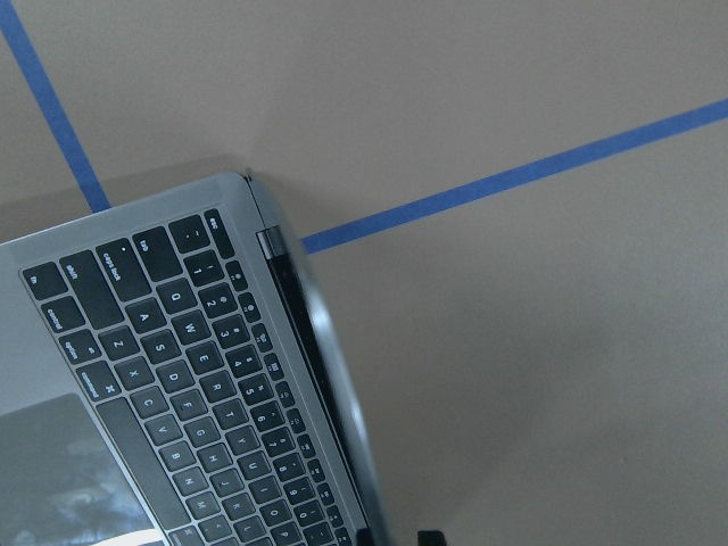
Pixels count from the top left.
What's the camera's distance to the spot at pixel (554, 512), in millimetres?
Maybe 361 mm.
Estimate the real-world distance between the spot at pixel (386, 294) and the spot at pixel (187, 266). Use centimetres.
approx 10.8 cm
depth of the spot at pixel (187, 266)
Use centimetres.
Close to 26.3 cm.
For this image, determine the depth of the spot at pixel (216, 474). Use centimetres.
The spot at pixel (216, 474) sits about 29.5 cm away.
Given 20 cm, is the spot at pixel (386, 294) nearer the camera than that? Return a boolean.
false
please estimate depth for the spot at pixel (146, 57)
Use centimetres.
That's 25.1 cm.
